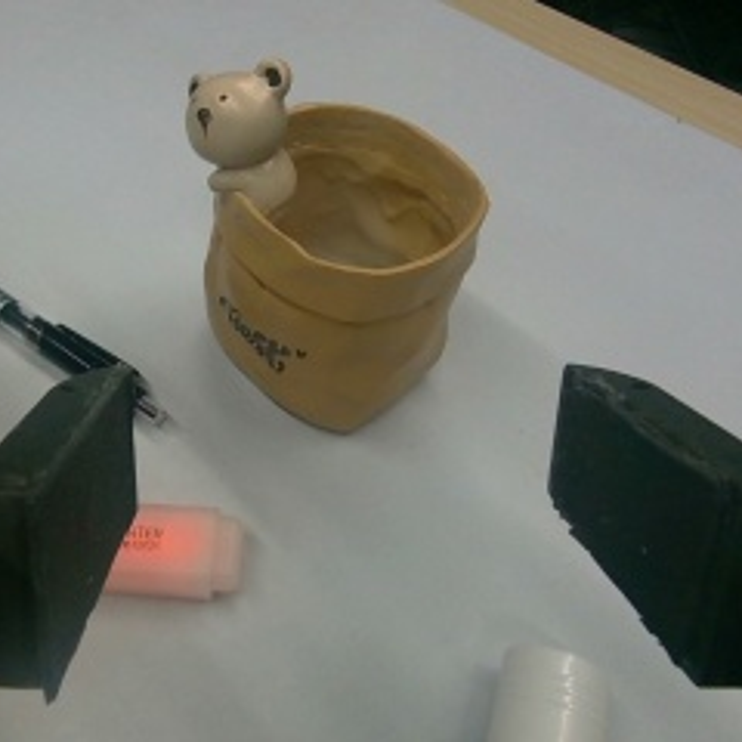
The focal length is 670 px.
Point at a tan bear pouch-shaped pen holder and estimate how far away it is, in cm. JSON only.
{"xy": [332, 276], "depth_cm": 17.0}
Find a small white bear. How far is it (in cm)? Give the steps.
Location: (236, 115)
Edge pixels: (236, 71), (243, 191)
Apparent span = sqrt((243 - 236)**2 + (191 - 71)**2) = 120 px
Physical span ~ 3.0 cm
Distance = focal length * physical span / apparent span = 670 * 3.0 / 120 = 16.8 cm
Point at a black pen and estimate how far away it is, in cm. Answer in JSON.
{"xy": [63, 347], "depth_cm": 23.5}
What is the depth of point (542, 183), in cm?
31.7
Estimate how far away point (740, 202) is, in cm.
31.2
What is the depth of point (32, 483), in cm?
6.8
